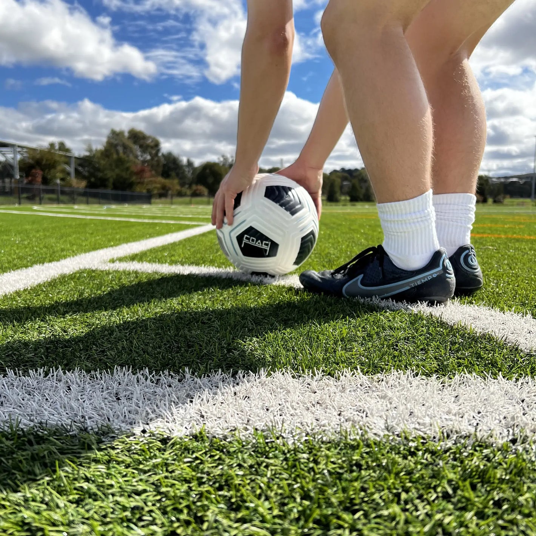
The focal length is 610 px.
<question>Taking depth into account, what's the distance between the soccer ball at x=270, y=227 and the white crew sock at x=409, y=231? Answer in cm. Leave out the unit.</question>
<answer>33.9</answer>
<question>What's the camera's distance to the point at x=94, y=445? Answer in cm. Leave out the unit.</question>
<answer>68.8</answer>
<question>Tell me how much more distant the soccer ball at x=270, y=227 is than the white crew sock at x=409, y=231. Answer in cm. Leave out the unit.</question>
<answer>24.1</answer>
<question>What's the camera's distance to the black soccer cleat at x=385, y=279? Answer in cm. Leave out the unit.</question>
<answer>108.2</answer>
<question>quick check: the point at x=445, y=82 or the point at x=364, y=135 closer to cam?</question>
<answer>point at x=364, y=135</answer>
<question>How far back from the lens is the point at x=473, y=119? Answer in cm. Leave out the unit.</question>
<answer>119.7</answer>
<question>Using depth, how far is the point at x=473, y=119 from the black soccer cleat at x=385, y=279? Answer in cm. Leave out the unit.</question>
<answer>38.7</answer>
